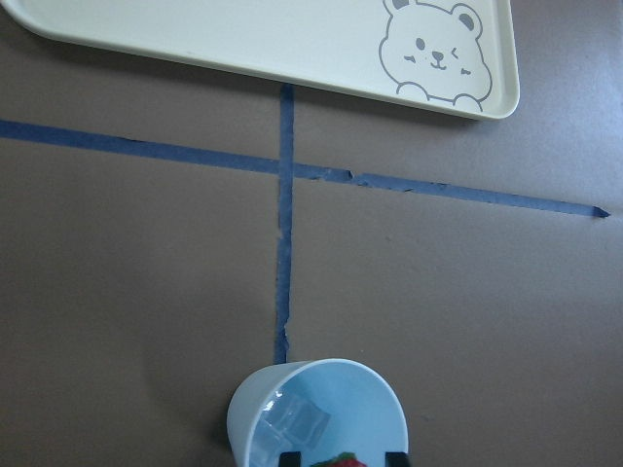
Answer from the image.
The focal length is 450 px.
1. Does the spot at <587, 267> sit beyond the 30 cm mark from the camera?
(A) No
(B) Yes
B
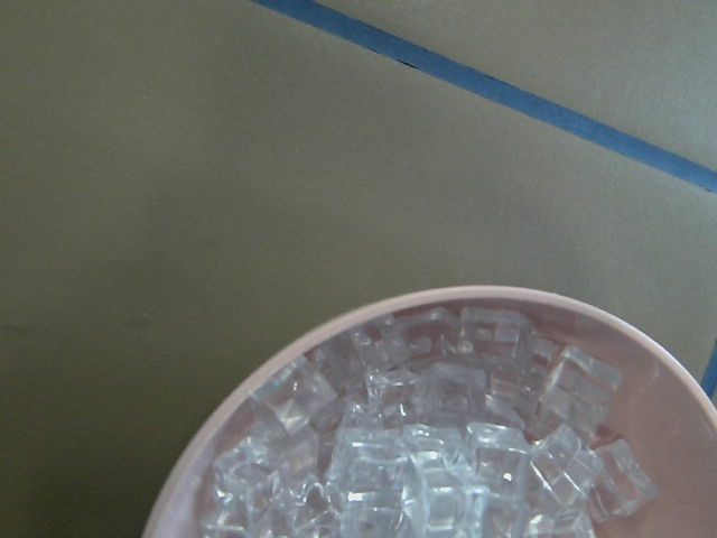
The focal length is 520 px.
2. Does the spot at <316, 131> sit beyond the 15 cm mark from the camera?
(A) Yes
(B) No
A
